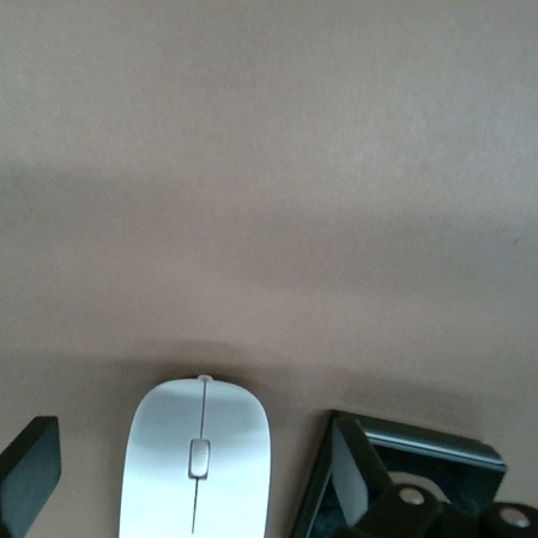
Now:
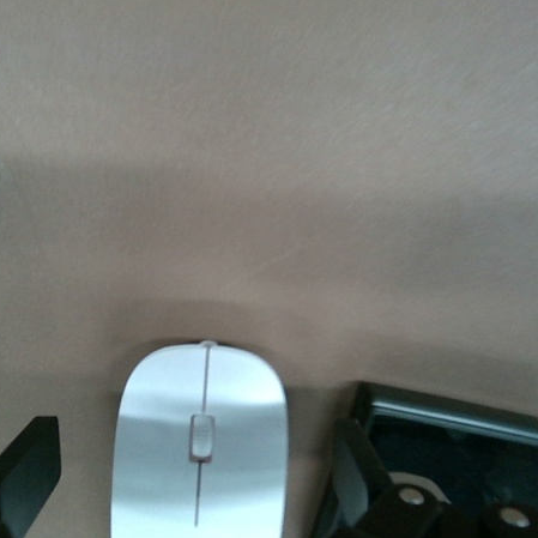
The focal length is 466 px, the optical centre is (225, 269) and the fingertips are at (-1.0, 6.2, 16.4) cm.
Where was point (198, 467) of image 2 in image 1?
[196, 483]
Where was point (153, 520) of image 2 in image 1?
[156, 528]
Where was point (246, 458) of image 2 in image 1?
[236, 477]
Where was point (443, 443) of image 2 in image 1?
[401, 463]
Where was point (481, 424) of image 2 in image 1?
[431, 447]
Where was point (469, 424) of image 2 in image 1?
[421, 447]
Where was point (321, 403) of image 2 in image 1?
[298, 428]
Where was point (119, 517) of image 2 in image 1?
[127, 525]
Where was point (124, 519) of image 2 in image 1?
[131, 527]
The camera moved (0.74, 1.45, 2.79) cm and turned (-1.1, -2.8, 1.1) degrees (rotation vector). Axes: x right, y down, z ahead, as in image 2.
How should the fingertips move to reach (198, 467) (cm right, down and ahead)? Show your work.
In image 1: (196, 483)
Lens distortion: small
Without the rotation = (196, 483) rotated by (1.1, 2.8, -1.1) degrees = (223, 472)
Parallax in x = 223 - 198 = 25 px
Pixels from centre = 223 - 225 = -2 px
Depth = (focal length · move right - pixels from centre · move ahead) / parallax = (466 · 0.74 - (-2) · 2.79) / 25 = (344.84 - (-5.58)) / 25 = 350.42 / 25 = 14.0 cm
Right of the camera = (x - centre x) · depth / focal length = (198 - 225) · 14.0 / 466 = -0.8 cm
Down from the camera = (y - centre y) · depth / focal length = (467 - 269) · 14.0 / 466 = 5.9 cm
From the fingertips = (right, down, depth) - fingertips = (-0.8, 5.9, 14.0) - (-1.0, 6.2, 16.4) = (0.2, -0.3, -2.4) cm
If I closed now, would that point be between the fingertips? yes
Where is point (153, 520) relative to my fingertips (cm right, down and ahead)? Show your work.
In image 1: (156, 528)
Lens distortion: small
Without the rotation = (156, 528) rotated by (1.1, 2.8, -1.1) degrees = (185, 516)
Parallax in x = 185 - 153 = 32 px
Pixels from centre = 185 - 225 = -40 px
Depth = (focal length · move right - pixels from centre · move ahead) / parallax = (466 · 0.74 - (-40) · 2.79) / 32 = (344.84 - (-111.6)) / 32 = 456.44 / 32 = 14.3 cm
Right of the camera = (x - centre x) · depth / focal length = (153 - 225) · 14.3 / 466 = -2.2 cm
Down from the camera = (y - centre y) · depth / focal length = (520 - 269) · 14.3 / 466 = 7.7 cm
From the fingertips = (right, down, depth) - fingertips = (-2.2, 7.7, 14.3) - (-1.0, 6.2, 16.4) = (-1.2, 1.5, -2.1) cm
If I closed now, would that point be between the fingertips? maybe
